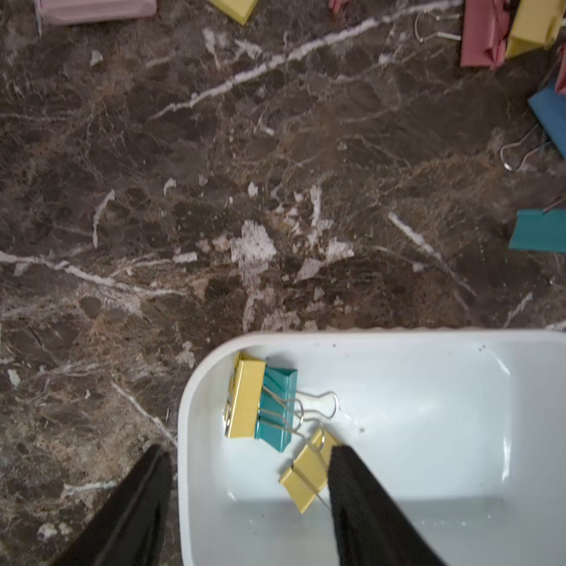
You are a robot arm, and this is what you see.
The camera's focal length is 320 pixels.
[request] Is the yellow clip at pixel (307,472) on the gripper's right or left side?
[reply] I'm going with right.
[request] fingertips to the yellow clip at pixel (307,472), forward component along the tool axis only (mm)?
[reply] About 82 mm.
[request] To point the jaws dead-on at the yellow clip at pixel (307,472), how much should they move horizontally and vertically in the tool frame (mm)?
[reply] You'd move 41 mm to the right and 128 mm down.
